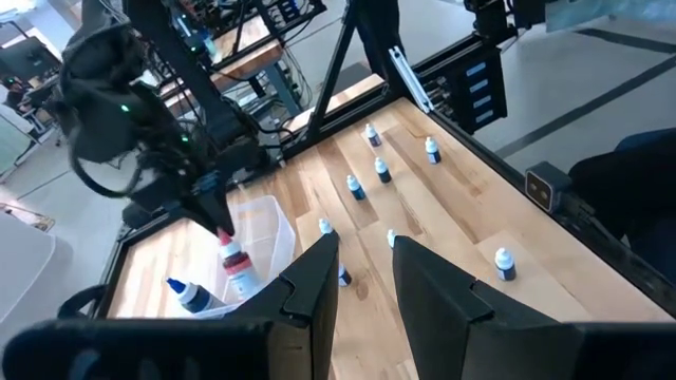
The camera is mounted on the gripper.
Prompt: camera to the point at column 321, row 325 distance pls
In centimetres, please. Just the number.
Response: 6.8

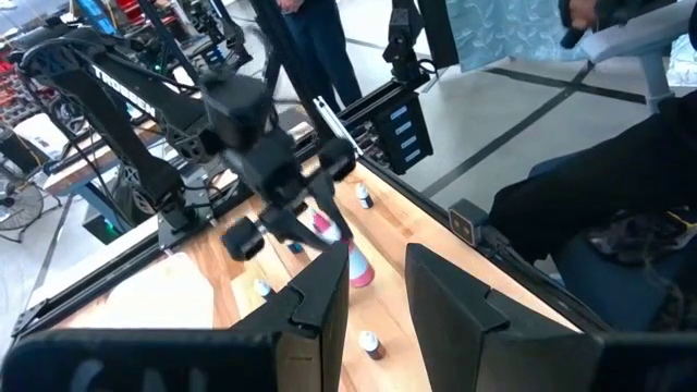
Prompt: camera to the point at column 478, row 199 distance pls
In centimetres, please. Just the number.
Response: 171.7

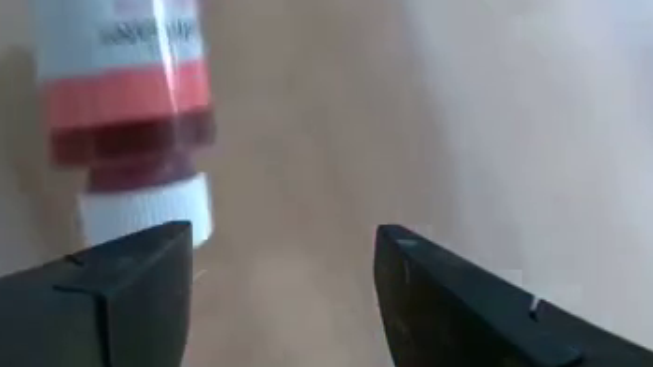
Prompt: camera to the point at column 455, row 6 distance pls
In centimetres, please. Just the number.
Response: 17.5

